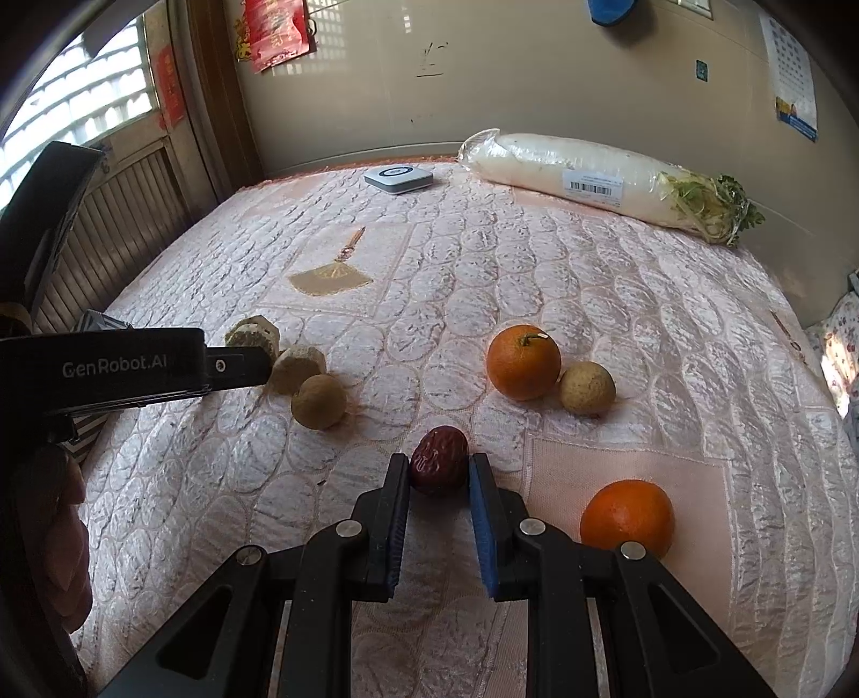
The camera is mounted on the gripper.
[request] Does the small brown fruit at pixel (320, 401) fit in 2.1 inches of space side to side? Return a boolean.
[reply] true
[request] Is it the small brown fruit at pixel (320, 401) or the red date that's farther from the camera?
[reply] the small brown fruit
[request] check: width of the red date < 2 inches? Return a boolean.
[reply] true
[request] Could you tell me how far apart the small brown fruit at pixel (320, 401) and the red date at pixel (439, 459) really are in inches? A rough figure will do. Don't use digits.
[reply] two inches
